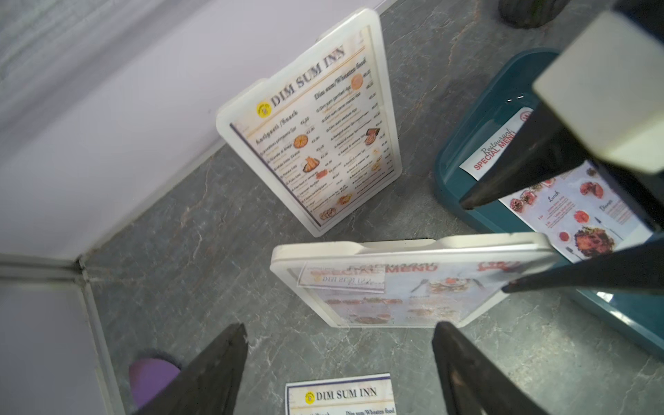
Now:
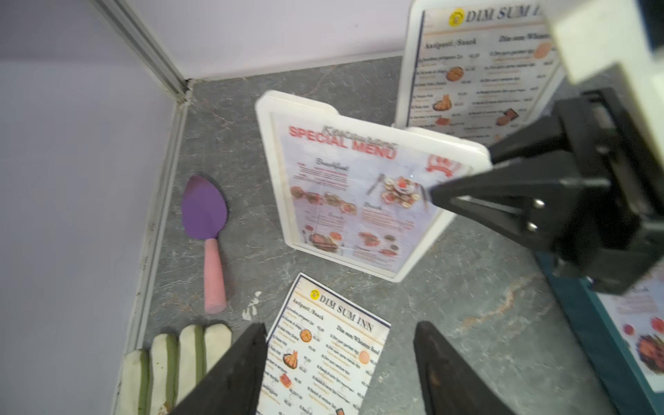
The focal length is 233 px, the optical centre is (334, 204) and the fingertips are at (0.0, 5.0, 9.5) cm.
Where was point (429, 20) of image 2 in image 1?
[242, 126]
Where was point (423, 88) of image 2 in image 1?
[283, 167]
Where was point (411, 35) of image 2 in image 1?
[235, 145]
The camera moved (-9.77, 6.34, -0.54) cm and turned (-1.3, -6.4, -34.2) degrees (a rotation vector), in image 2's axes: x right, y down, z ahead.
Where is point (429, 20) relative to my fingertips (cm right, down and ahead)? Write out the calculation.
In image 1: (242, 126)
Lens distortion: small
Without the rotation = (242, 126) rotated by (1.3, 6.4, 34.2) degrees = (328, 92)
Shift in x = 328 - 429 = -101 px
Pixels from centre = 328 - 334 = -6 px
Depth = (focal length × move right - pixels from centre × move ahead) / shift = (233 × (-9.77) - (-6) × (-0.54)) / (-101) = (-2276.41 - 3.24) / (-101) = -2279.65 / (-101) = 22.6 cm
Right of the camera ≈ 9.2 cm
Down from the camera ≈ -16.7 cm
Offset = (right, down, depth) - fingertips = (9.2, -16.7, 22.6) - (0.0, 5.0, 9.5) = (9.2, -21.7, 13.1) cm
Between the fingers? no
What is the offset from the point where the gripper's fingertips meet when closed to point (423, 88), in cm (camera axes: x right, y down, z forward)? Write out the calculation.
In image 1: (283, 167)
Lens distortion: small
Without the rotation = (283, 167) rotated by (1.3, 6.4, 34.2) degrees = (339, 148)
Shift in x = 339 - 423 = -84 px
Pixels from centre = 339 - 334 = 5 px
Depth = (focal length × move right - pixels from centre × move ahead) / shift = (233 × (-9.77) - 5 × (-0.54)) / (-84) = (-2276.41 - (-2.7)) / (-84) = -2273.71 / (-84) = 27.1 cm
Right of the camera ≈ 10.3 cm
Down from the camera ≈ -12.6 cm
Offset = (right, down, depth) - fingertips = (10.3, -12.6, 27.1) - (0.0, 5.0, 9.5) = (10.3, -17.6, 17.6) cm
Between the fingers? no
